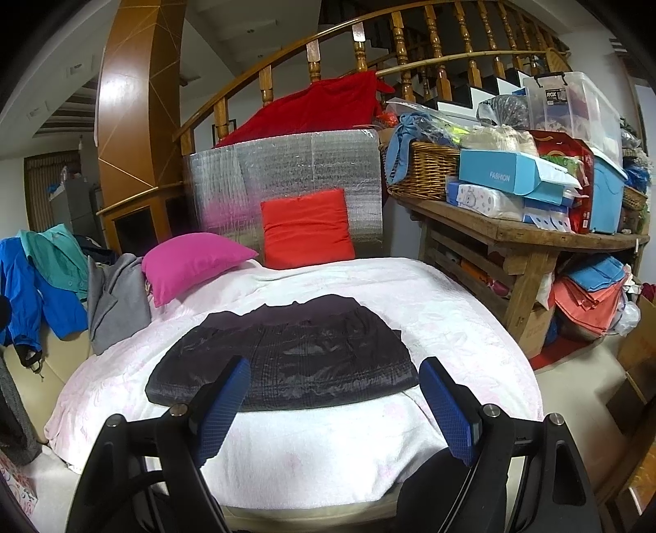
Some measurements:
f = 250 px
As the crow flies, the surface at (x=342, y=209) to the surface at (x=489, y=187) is 721 millimetres.
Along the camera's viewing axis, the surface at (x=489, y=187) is 572 millimetres out.
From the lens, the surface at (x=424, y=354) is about 514 millimetres away.
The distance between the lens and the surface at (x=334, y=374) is 411 millimetres.
